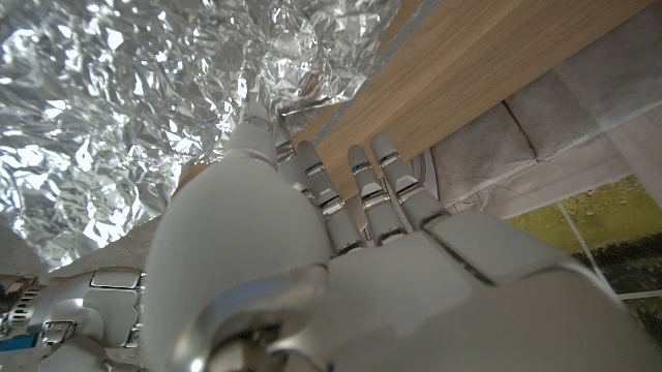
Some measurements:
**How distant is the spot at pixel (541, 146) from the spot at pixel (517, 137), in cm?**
3.7 centimetres.

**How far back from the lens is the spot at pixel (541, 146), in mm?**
371 millimetres.

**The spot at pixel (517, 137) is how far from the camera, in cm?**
40.0 centimetres.

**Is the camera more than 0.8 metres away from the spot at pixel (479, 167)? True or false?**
False.

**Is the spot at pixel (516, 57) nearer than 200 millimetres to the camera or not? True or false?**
False.

